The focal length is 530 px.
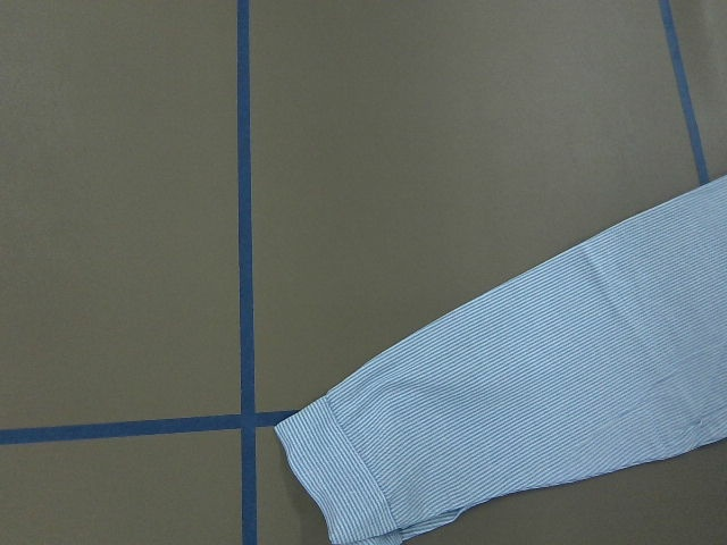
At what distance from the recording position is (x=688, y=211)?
1.504 ft

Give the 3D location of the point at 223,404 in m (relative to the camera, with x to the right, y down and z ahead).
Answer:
(-0.101, 0.092, 0.378)

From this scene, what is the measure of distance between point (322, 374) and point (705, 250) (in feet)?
1.13

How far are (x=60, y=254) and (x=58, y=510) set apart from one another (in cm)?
17.7

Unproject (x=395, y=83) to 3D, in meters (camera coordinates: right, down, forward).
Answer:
(0.027, -0.165, 0.454)

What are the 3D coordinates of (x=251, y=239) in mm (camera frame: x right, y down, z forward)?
(-87, -28, 408)

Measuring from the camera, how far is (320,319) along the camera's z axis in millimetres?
400

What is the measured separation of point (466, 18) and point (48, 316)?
42.4 cm

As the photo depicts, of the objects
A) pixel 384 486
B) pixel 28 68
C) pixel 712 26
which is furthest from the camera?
pixel 712 26

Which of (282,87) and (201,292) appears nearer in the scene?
(201,292)

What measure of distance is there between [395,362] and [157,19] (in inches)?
13.56

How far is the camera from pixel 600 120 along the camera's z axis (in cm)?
47.0

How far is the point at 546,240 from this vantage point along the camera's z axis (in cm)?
43.8

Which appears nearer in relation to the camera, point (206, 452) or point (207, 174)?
point (206, 452)

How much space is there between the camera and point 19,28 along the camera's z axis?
0.42m

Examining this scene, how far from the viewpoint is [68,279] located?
0.38 metres

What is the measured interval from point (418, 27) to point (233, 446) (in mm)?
381

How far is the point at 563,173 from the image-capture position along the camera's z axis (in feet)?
1.49

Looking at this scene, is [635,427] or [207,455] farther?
[635,427]

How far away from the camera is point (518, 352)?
0.41 metres

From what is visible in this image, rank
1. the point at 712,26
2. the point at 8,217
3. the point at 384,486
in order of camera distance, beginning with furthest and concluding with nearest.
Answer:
the point at 712,26 > the point at 8,217 > the point at 384,486

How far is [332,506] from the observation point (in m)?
0.35

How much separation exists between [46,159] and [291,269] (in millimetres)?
205
